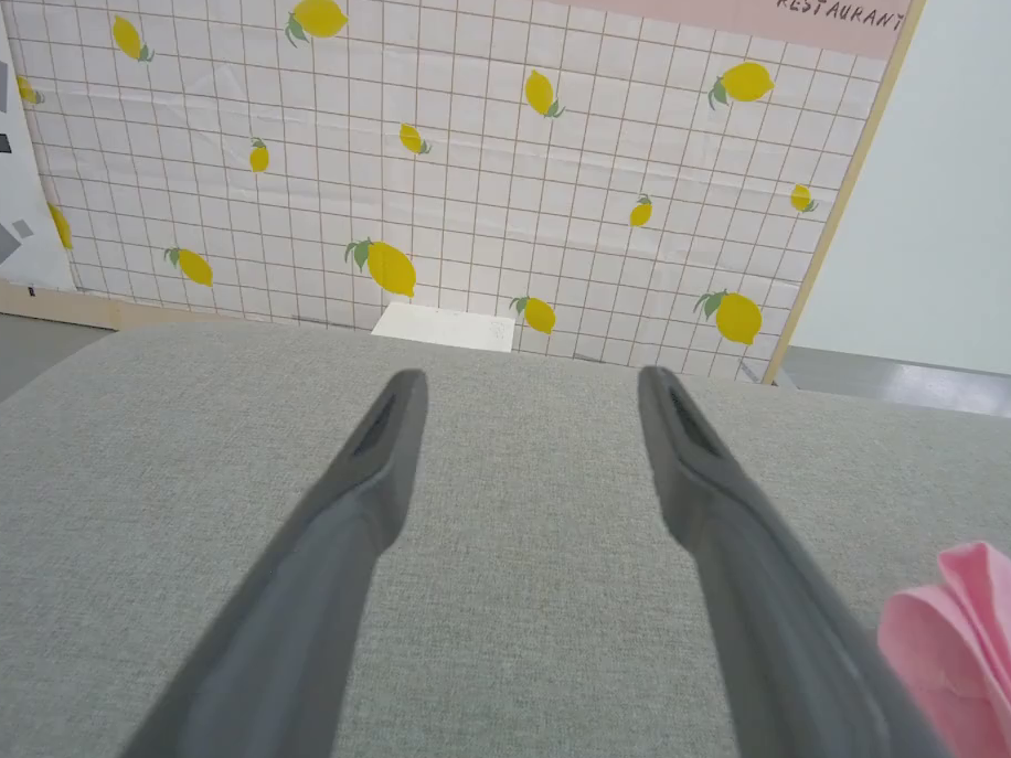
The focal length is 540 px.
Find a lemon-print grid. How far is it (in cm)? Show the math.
Position in the image: (618, 281)
Opposite edges: (33, 113), (828, 211)
Span in pixels = sqrt((828 - 33)^2 + (211 - 113)^2) = 801 px
Real span: about 123.1 cm
Depth = focal length * real span / span in pixels = 540 * 123.1 / 801 = 83.0 cm
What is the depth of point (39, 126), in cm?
80.9
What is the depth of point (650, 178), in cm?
80.3
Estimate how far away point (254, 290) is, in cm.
93.5
